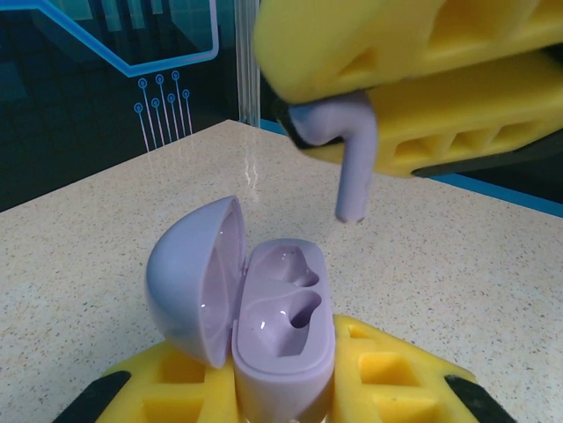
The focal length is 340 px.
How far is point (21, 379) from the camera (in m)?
0.29
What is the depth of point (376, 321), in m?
0.34
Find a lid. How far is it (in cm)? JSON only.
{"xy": [196, 262], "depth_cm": 6.1}
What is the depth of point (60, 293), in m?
0.37
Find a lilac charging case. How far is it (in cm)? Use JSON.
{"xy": [265, 307], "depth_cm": 7.1}
